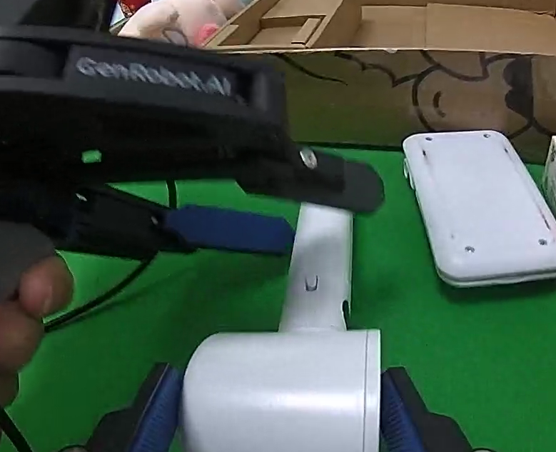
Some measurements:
**Question:** Do you see a white hair dryer anywhere? Write 1 for yes and 0 for no.
**Answer:** 1

**Question:** Quick check: how far is the surface at column 462, row 29 from the surface at column 187, row 121?
**Answer:** Roughly 16.3 inches.

**Question:** Which is farther out, the surface at column 330, row 358 or the surface at column 365, row 116?
**Answer:** That would be the surface at column 365, row 116.

